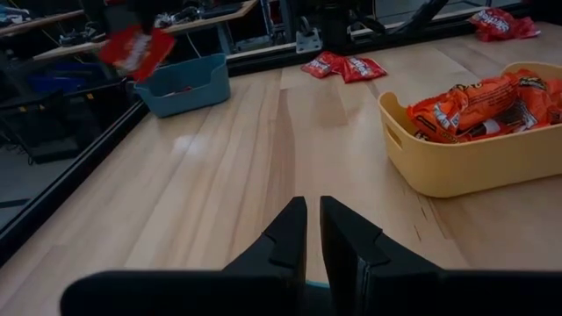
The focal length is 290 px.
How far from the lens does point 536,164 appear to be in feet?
0.655

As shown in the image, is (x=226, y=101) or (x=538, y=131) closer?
(x=538, y=131)

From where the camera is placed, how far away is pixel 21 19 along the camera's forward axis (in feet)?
9.405

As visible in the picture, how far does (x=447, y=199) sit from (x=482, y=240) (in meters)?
0.041

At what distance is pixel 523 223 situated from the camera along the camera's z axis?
0.194 m

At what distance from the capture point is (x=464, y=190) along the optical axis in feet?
0.700

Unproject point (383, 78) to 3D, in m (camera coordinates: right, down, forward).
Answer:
(0.154, -0.126, 0.435)

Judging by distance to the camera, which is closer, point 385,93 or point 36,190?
point 385,93

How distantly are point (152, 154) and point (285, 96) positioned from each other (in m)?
0.215

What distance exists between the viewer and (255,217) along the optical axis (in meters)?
0.250

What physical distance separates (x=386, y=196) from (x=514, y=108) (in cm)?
11.1

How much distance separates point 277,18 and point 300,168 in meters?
3.462

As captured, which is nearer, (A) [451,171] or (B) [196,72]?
(A) [451,171]

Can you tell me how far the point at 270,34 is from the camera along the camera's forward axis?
341.0 centimetres

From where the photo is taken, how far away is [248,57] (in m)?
0.618

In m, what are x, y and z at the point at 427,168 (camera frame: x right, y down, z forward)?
(0.104, 0.006, 0.204)

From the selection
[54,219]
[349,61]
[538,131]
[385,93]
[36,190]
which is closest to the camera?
[538,131]

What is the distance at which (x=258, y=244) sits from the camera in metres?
0.069

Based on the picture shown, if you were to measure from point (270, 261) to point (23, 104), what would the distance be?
2943 mm

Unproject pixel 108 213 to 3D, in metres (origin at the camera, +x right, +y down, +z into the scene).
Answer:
(-0.183, 0.056, 0.297)

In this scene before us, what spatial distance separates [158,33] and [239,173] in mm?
190

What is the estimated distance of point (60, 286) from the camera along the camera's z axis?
23.0 cm

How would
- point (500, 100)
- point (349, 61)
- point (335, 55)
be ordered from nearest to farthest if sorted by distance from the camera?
point (500, 100) → point (349, 61) → point (335, 55)
